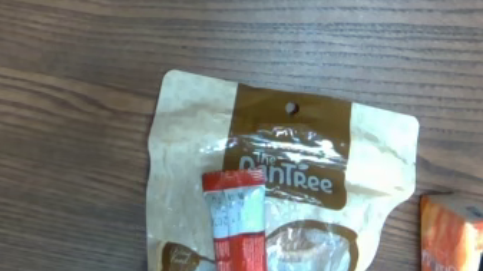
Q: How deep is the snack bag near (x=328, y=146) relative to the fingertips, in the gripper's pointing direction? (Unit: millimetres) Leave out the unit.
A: 155
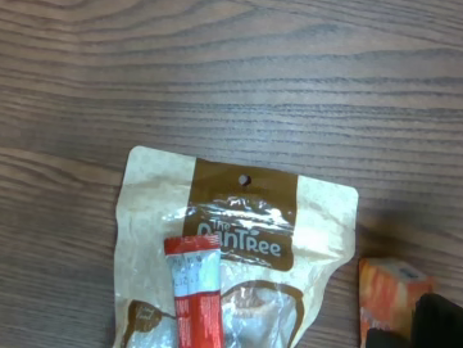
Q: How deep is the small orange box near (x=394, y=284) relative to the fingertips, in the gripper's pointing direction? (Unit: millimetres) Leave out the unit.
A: 116
